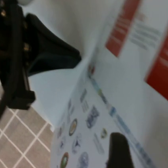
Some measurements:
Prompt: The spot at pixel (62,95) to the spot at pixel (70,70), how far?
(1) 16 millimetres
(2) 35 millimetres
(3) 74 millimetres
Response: 2

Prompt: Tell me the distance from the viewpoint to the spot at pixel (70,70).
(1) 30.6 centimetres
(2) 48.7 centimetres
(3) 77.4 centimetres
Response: 1

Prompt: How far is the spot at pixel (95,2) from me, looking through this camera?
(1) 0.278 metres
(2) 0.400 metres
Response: 1

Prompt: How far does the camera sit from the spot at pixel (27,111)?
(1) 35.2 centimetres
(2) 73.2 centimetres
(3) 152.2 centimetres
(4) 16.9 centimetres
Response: 1

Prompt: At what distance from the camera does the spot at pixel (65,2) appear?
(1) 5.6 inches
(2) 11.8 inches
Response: 2

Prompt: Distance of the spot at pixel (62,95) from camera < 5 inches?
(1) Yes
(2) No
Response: 2

